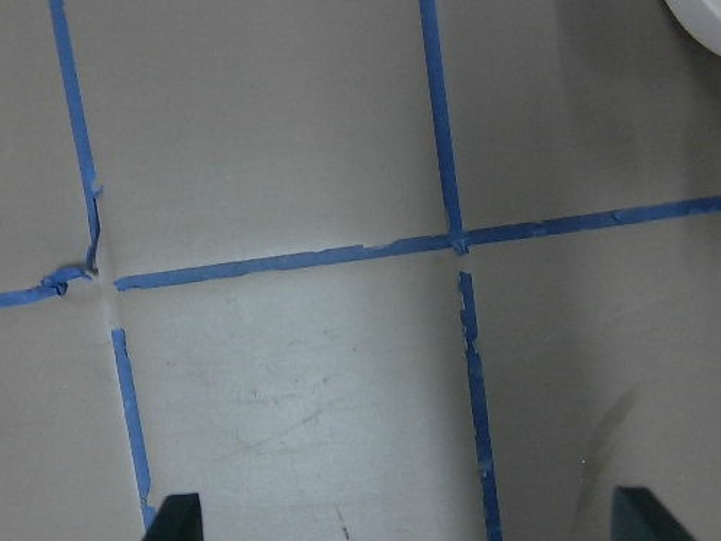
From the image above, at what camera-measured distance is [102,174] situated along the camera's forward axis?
1.476 ft

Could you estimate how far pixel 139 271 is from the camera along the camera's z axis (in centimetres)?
45.6

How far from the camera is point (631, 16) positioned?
1.393 feet

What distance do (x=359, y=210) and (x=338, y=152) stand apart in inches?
1.60

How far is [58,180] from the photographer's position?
1.481 feet

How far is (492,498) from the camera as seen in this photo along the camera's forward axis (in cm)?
46.3

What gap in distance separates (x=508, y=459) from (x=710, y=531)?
14.4 cm

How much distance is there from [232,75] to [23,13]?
0.14 meters

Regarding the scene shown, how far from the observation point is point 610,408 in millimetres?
453

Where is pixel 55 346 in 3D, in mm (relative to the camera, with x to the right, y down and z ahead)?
(-212, 53, 465)

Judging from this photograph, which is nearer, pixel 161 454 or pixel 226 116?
pixel 226 116

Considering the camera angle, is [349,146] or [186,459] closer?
[349,146]

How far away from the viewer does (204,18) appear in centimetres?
43.5

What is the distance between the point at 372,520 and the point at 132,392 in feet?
0.62

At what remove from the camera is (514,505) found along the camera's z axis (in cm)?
46.3

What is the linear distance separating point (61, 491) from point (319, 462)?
0.19 metres

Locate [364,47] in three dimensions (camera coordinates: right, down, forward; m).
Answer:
(0.002, -0.144, 0.433)

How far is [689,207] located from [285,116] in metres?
0.27

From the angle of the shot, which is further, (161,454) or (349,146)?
(161,454)

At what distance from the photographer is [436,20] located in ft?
1.41

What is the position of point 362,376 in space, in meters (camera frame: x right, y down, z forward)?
(0.001, 0.073, 0.458)
